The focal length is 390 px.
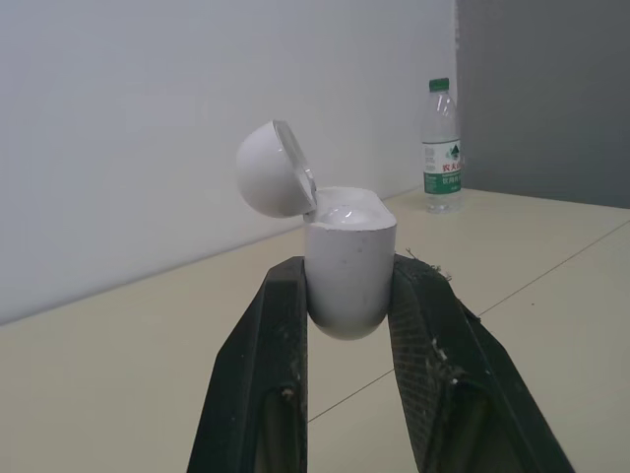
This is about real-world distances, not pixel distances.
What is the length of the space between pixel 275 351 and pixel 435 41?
92.7 centimetres

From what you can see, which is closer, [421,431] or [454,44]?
[421,431]

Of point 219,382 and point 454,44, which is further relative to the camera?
point 454,44

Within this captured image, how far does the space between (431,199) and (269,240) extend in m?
0.30

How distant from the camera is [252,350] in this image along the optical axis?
6.5 centimetres

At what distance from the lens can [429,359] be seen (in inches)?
2.54

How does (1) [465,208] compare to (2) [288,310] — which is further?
(1) [465,208]

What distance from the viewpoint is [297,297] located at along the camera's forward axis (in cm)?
7.6

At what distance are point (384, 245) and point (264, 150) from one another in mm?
31

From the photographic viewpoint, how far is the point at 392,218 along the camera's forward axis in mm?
85

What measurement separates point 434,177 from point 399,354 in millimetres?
641

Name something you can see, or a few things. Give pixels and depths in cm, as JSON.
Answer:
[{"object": "white earbud case", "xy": [344, 265], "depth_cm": 8.0}]

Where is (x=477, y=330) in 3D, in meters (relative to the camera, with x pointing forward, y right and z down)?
(0.067, 0.028, 0.016)

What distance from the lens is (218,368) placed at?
0.210 feet

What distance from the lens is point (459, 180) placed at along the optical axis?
0.68 m

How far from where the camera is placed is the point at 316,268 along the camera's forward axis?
3.29 inches

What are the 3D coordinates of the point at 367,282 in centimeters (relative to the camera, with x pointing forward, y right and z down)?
(8.2, 1.1, 1.0)

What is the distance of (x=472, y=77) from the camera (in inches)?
33.66
